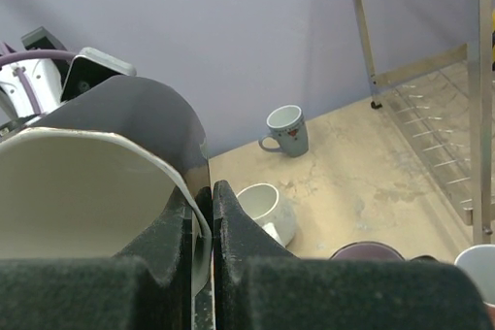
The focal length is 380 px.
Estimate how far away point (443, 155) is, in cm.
60.9
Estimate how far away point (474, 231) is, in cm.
44.2
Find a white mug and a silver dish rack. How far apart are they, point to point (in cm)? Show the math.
White mug: at (268, 208), depth ~ 60.7 cm
Silver dish rack: at (446, 101), depth ~ 70.1 cm
Difference in the image plane ~ 39.3 cm
Depth difference = 70.1 - 60.7 = 9.4 cm
Total distance = sqrt(difference in the image plane**2 + depth difference**2) = sqrt(39.3**2 + 9.4**2) = 40.4 cm
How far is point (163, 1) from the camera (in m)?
0.74
